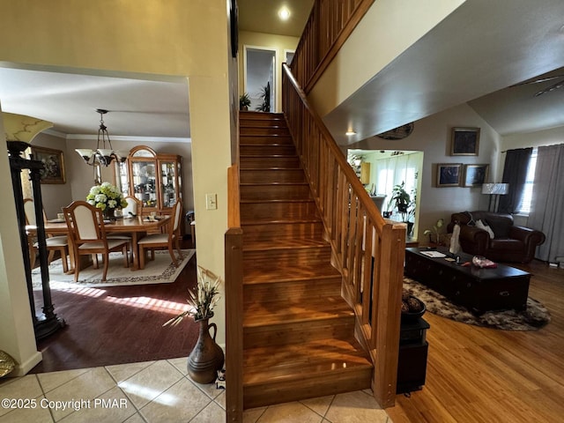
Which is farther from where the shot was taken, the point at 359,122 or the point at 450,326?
the point at 359,122

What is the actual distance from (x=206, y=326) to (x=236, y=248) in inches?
29.3

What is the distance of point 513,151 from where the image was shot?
5145 mm

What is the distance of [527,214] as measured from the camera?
4.84 meters

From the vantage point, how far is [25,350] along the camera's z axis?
69.2 inches

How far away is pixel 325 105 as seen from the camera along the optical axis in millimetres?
2721

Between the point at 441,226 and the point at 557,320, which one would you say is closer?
the point at 557,320

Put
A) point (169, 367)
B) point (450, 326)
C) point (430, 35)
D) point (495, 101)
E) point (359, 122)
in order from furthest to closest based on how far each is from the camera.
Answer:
1. point (495, 101)
2. point (359, 122)
3. point (450, 326)
4. point (169, 367)
5. point (430, 35)

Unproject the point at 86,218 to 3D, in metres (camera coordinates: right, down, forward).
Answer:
(-2.52, 0.10, 3.21)

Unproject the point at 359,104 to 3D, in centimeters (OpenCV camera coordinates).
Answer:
(70, -98, 228)

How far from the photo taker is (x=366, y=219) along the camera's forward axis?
1.67 m

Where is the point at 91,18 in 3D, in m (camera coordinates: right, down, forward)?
(-1.27, -1.28, 1.65)

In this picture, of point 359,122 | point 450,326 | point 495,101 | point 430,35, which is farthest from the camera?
point 495,101

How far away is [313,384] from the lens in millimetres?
1505

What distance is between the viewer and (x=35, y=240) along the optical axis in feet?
14.3

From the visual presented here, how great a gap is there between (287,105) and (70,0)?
2.82m

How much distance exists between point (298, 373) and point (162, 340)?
4.19 ft

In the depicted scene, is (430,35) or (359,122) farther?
(359,122)

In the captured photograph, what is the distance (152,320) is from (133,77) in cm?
212

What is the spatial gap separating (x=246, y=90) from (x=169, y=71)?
13.9ft

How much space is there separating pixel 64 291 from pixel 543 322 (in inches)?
207

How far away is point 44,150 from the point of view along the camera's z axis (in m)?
4.66

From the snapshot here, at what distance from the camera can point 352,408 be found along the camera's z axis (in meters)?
1.47
